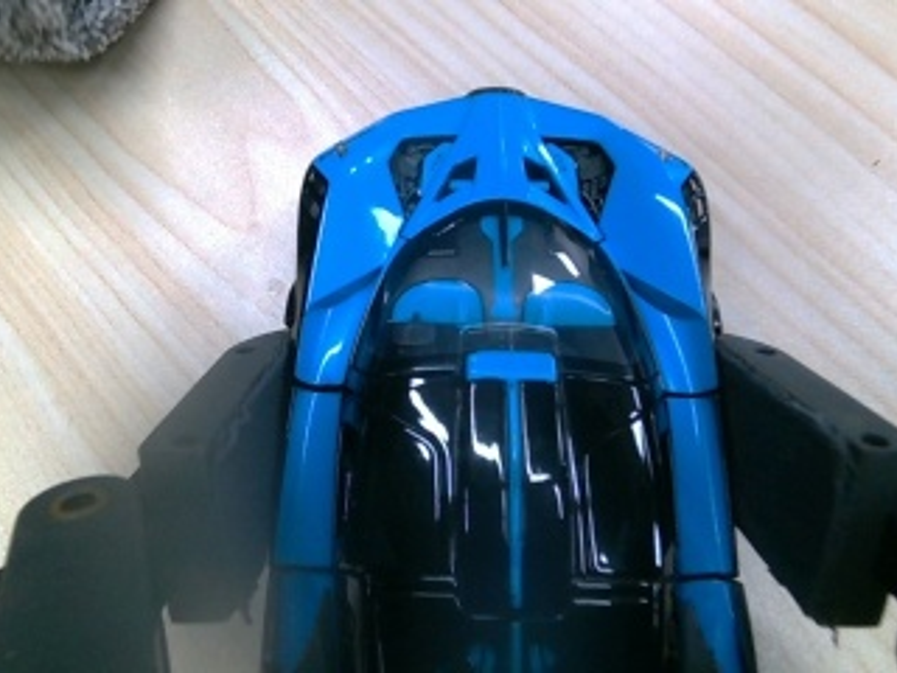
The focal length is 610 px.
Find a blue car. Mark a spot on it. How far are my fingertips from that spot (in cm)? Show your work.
Where the fingertips would meet: at (490, 371), depth ≈ 11.2 cm
Blue car: at (503, 528), depth ≈ 6.8 cm
Forward = object depth - fingertip depth = 6.8 - 11.2 = -4.4 cm
Right of the fingertips ≈ -0.2 cm
Down from the fingertips ≈ 1.5 cm
Distance = √(forward² + right² + down²) = √((-4.4)² + (-0.2)² + 1.5²) = 4.7 cm
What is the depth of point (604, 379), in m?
0.08
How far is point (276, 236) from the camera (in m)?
0.12
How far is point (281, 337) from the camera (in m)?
0.09
